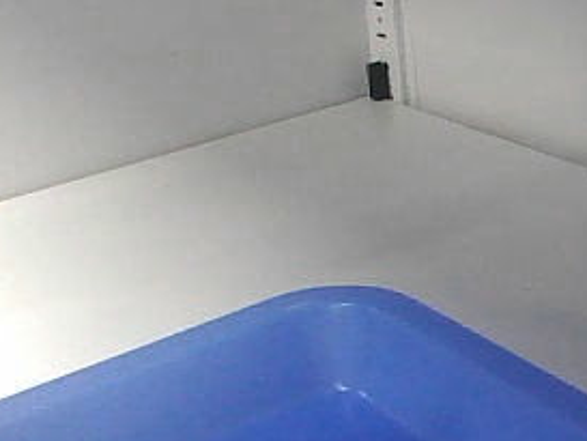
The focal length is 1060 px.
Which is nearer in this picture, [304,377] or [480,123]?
[304,377]

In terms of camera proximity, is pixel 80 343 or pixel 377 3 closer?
pixel 80 343

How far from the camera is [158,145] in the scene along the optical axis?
624 mm

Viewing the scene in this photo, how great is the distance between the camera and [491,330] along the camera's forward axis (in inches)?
15.24

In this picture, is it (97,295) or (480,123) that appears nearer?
(97,295)

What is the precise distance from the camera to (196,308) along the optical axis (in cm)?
43.7

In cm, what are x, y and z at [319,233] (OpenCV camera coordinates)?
(1.2, 0.6, 49.3)

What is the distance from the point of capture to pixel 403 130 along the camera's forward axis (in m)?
0.614

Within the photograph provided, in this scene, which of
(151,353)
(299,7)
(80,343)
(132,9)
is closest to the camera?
(151,353)

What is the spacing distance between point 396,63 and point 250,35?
9.2 centimetres

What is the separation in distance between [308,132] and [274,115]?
0.106 ft

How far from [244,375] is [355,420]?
0.127 ft

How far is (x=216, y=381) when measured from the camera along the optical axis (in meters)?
0.339

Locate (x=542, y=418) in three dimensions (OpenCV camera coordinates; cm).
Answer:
(6.7, 5.3, 28.1)

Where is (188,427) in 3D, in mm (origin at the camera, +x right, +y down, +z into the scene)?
(-33, 65, 335)

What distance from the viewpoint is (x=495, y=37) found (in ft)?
1.881

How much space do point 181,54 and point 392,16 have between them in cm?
13.0

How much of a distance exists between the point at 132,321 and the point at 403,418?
0.477 feet

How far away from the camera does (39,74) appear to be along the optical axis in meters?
0.579

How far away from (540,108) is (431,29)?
0.098m

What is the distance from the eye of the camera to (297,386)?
34.9cm

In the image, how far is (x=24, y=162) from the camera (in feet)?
1.936

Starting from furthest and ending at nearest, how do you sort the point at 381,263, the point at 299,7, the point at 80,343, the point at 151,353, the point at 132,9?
the point at 299,7 → the point at 132,9 → the point at 381,263 → the point at 80,343 → the point at 151,353
